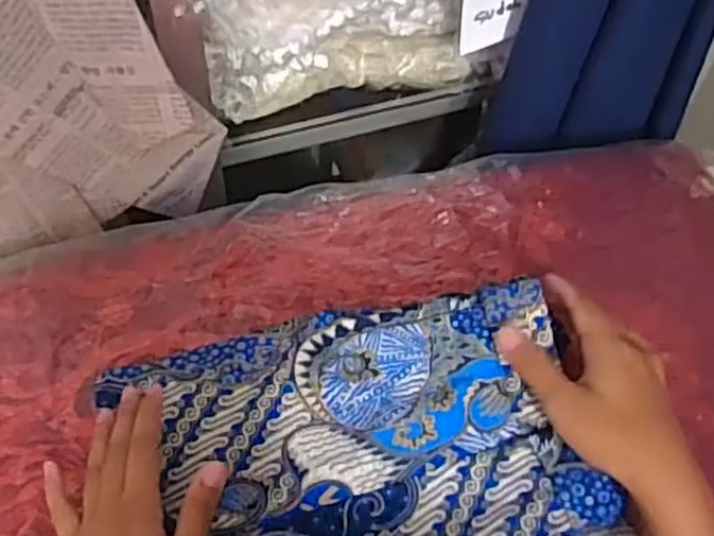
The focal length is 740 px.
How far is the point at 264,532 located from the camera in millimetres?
411

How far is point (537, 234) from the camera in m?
0.58

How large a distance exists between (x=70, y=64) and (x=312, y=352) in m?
0.27

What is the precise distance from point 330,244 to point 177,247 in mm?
116

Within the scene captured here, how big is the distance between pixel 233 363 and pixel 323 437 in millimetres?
75

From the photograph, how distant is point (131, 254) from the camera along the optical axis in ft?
1.84

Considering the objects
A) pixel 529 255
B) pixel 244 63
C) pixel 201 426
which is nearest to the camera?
pixel 201 426

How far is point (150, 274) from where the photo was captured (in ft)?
1.78

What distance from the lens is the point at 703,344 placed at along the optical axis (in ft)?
1.71

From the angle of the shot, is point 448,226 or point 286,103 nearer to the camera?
point 448,226

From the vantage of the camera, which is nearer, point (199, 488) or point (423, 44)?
point (199, 488)

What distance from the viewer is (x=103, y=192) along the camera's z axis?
0.62 m

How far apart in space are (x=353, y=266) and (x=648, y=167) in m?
0.26

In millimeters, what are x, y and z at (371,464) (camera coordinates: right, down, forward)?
(8, 120, 435)

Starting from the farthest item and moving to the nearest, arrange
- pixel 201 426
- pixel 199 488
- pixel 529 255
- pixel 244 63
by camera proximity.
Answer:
pixel 244 63
pixel 529 255
pixel 201 426
pixel 199 488

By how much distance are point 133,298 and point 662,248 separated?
1.281 feet

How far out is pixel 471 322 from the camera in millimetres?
464

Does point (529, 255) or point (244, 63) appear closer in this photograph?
point (529, 255)

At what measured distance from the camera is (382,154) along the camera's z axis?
101.1 cm

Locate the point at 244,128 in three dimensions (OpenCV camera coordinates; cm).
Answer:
(-10.5, -12.1, 69.1)

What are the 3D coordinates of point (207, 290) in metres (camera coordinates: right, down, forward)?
(-0.109, 0.019, 0.530)

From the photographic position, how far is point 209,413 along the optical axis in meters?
0.44

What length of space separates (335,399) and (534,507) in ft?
0.43
